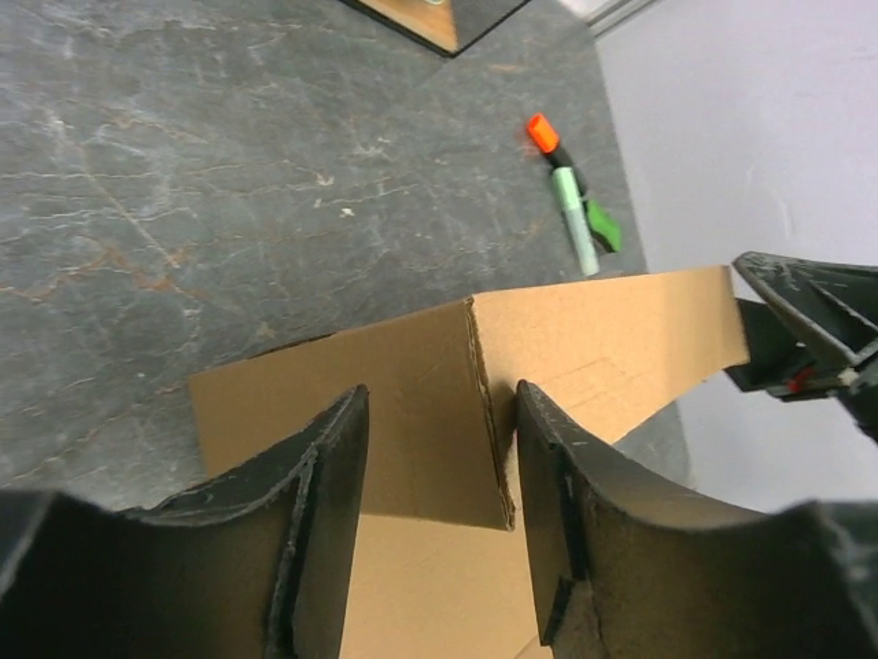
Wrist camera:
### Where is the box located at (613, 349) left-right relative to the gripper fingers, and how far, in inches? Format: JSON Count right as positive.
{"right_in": 2.6}

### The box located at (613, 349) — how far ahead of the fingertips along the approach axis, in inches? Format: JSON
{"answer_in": 1.7}

